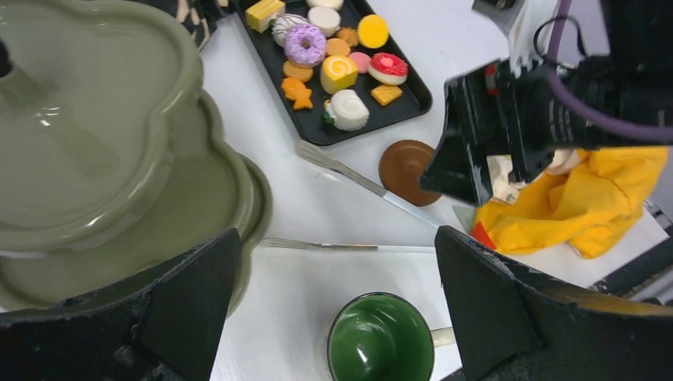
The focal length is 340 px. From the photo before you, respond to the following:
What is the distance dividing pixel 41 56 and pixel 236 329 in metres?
0.311

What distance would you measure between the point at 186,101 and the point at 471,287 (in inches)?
8.18

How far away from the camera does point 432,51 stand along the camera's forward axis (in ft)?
2.142

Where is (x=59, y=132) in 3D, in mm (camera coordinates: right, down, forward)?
(-171, -36, 205)

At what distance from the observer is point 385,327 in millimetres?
387

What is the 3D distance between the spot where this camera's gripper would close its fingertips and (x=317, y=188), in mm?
342

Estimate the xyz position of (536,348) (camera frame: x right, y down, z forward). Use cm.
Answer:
(4.2, 3.4, 7.3)

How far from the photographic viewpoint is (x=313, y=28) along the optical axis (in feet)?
1.785

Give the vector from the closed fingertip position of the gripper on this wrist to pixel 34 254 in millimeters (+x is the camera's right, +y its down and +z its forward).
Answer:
(-157, 14, 26)

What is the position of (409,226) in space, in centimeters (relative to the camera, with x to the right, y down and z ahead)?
(9.5, 5.0, 48.9)

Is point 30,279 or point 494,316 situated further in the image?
point 30,279

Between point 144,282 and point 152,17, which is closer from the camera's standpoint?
point 144,282

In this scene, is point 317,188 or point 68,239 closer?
point 68,239

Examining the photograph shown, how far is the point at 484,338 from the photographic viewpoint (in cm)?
10.0

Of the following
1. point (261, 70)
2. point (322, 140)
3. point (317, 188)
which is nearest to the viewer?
point (317, 188)

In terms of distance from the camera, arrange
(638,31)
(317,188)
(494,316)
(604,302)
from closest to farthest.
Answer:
(604,302) → (494,316) → (638,31) → (317,188)

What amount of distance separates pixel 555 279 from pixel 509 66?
20.5 cm

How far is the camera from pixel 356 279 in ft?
1.458

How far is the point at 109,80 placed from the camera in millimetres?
226

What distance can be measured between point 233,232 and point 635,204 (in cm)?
52.7

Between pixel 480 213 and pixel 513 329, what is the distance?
1.475ft

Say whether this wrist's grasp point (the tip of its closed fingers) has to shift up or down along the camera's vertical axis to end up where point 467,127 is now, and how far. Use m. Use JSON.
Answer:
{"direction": "up", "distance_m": 0.065}

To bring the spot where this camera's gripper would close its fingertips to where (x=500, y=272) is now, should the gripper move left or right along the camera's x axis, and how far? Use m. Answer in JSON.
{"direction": "right", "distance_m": 0.044}

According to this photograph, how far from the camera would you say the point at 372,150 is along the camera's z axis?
53.3 cm

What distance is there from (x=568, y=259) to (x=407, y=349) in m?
0.320

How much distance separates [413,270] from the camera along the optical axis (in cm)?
46.3

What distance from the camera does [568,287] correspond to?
0.084 metres
